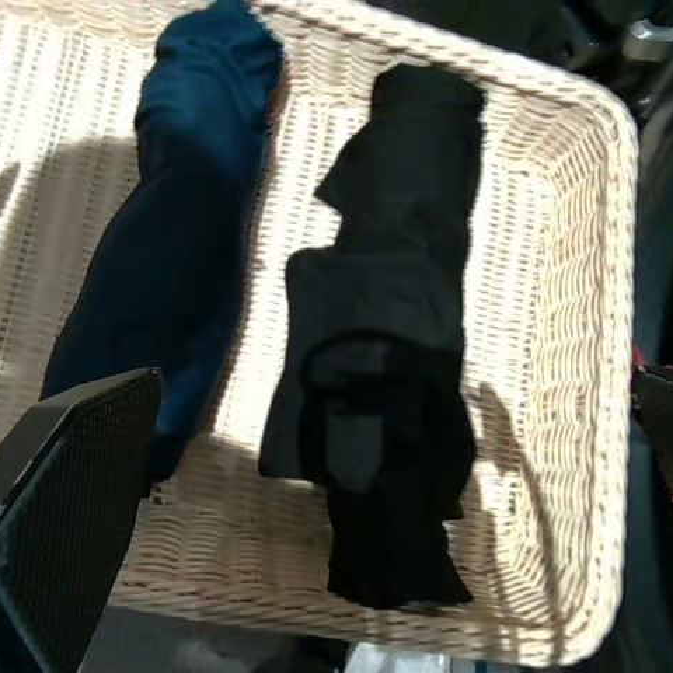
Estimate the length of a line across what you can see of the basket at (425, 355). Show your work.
Actual size ≈ 32.8 cm
Opposite edges: (355, 639), (500, 52)
Apparent size = √((500 - 355)² + (639 - 52)²) = 605 px
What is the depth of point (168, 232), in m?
0.286
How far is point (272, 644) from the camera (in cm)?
57.4
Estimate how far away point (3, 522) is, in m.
0.060
